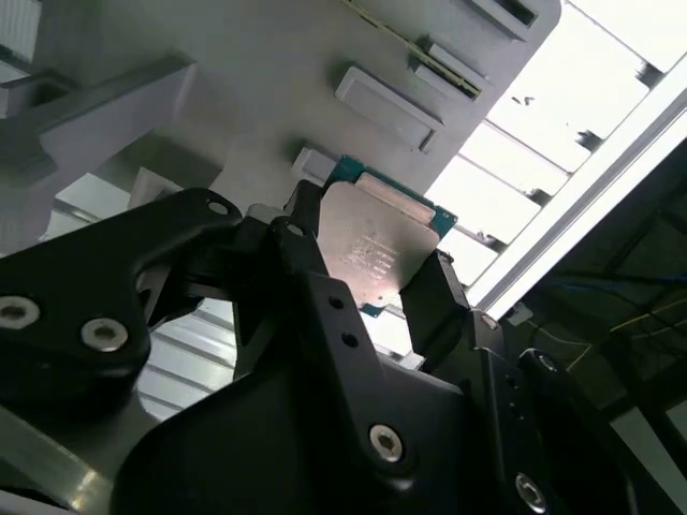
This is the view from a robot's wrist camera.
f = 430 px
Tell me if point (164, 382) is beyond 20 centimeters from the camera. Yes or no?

Yes.

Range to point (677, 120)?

22.6 centimeters.

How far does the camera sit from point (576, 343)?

137.5 centimeters.

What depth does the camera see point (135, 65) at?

21.9 centimeters.

